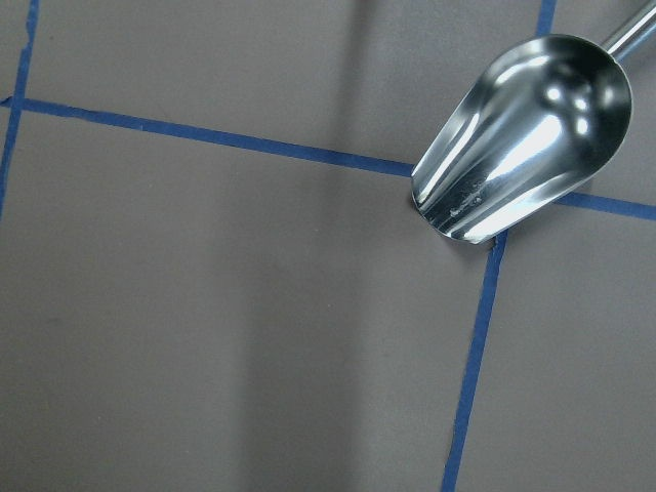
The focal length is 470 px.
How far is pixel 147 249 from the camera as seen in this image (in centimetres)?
37.9

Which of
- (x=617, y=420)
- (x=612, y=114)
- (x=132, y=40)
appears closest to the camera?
(x=612, y=114)

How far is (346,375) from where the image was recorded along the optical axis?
359 millimetres

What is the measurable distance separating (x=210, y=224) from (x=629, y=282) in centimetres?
31.0

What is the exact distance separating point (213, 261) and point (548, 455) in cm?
28.6

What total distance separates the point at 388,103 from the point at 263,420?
0.855 ft

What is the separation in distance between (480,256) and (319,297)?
0.404ft

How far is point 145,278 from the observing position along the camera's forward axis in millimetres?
380

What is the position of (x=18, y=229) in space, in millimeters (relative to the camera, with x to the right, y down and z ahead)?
(-258, -13, 394)

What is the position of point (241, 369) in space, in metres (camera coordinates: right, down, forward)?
(-0.069, 0.098, 0.369)

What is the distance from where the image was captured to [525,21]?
34.1cm

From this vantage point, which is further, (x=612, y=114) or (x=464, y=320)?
(x=464, y=320)

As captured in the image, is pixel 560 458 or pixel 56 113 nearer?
pixel 560 458

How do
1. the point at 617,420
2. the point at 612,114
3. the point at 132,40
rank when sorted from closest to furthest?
the point at 612,114 < the point at 617,420 < the point at 132,40

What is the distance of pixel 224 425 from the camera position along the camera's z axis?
371 millimetres

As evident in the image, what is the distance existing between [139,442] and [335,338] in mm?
181

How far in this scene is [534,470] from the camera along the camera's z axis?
0.34 meters

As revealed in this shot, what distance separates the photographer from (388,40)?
35.3cm

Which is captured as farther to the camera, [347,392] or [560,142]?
[347,392]

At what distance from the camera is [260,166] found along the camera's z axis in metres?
0.37

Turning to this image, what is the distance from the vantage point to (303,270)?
1.191 ft

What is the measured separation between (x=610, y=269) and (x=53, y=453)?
18.01 inches

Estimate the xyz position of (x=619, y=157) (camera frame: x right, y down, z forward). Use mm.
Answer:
(204, -61, 333)
